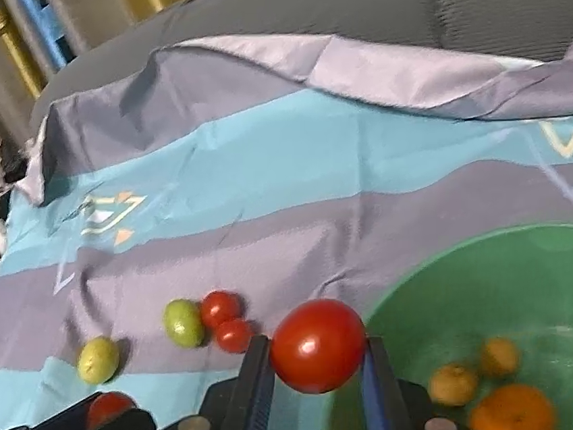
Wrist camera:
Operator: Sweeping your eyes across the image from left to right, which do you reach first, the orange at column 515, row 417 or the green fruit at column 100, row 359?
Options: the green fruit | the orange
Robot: the green fruit
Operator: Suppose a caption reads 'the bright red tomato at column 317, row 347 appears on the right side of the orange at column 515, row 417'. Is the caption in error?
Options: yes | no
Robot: yes
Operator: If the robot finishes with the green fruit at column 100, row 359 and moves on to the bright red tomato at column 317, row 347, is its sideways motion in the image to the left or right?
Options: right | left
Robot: right
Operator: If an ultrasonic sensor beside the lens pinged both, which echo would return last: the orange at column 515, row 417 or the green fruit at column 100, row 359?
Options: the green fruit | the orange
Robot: the green fruit
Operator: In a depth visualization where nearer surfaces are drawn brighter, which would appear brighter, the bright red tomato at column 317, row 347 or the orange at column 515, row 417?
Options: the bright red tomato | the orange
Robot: the bright red tomato
